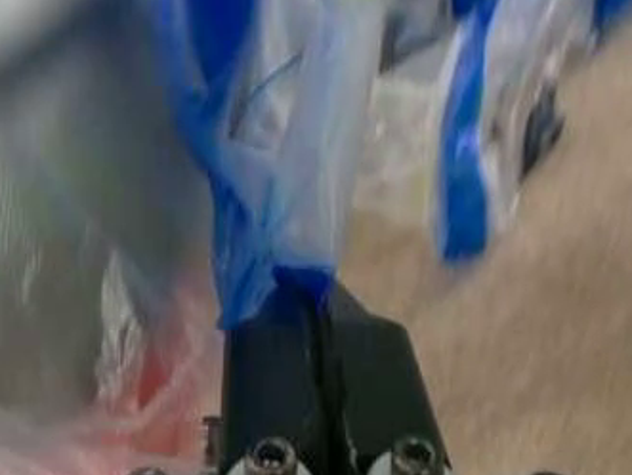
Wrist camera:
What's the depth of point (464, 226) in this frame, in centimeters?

Maybe 57.9 cm.

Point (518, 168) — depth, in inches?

The camera is 24.1 in from point (518, 168).

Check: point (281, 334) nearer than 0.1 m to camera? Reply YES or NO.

NO.

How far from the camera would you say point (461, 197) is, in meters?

Its depth is about 0.570 m.

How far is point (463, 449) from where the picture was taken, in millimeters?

480 mm or so.

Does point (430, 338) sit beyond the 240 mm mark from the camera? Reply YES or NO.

YES.

